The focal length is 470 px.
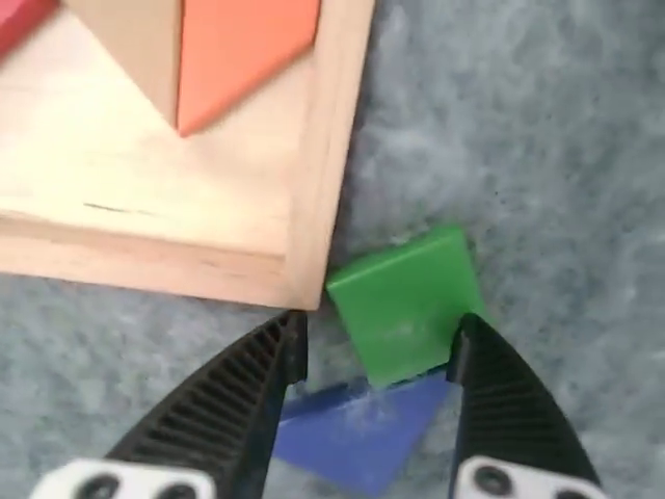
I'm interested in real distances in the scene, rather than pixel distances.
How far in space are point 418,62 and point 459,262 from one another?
47mm

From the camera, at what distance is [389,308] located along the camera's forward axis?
119 mm

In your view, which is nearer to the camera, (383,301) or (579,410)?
(383,301)

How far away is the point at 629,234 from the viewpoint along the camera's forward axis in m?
0.121

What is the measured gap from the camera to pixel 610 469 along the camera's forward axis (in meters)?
0.148

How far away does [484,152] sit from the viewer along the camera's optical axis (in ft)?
0.372

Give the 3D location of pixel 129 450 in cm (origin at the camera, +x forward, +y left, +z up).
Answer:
(8.0, 3.3, -3.5)

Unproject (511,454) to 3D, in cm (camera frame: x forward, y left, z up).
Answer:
(8.0, -3.1, -3.6)

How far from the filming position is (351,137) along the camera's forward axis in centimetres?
11.1

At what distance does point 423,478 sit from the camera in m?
0.148

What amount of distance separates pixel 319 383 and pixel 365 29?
93 millimetres

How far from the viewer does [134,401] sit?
13.6 centimetres

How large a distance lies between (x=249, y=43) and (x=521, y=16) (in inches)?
2.32

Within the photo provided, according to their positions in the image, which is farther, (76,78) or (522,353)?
(522,353)

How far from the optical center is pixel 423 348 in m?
0.123

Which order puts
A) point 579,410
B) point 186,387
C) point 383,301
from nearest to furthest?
point 186,387 < point 383,301 < point 579,410

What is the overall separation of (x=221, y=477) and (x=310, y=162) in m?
0.063

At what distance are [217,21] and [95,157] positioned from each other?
4.3 cm

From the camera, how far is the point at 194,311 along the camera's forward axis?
0.126 metres

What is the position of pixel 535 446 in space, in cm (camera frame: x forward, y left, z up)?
(8.2, -3.6, -3.5)

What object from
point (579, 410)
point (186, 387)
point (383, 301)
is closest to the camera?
point (186, 387)

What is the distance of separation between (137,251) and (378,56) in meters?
0.072

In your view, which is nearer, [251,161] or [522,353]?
[251,161]
